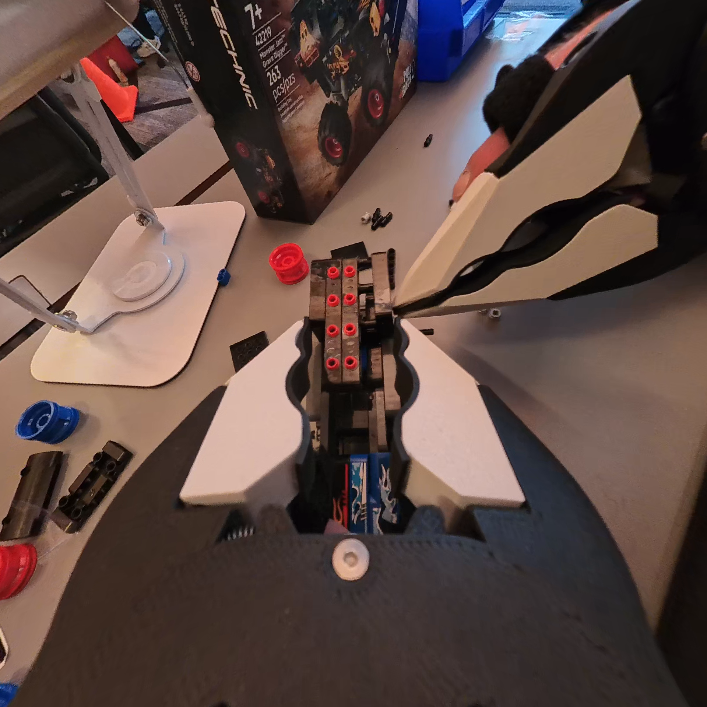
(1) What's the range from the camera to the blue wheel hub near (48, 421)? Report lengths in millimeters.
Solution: 224 millimeters
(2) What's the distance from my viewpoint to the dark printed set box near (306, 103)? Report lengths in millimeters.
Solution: 239 millimeters
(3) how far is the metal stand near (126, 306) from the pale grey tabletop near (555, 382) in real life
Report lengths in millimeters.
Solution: 366 millimeters
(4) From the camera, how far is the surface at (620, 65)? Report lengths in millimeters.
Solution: 86 millimeters
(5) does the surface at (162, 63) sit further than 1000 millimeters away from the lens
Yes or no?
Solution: Yes
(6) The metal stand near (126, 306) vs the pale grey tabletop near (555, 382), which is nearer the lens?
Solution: The pale grey tabletop
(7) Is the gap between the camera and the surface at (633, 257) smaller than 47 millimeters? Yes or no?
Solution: No
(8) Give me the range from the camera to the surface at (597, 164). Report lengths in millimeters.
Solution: 100 millimeters
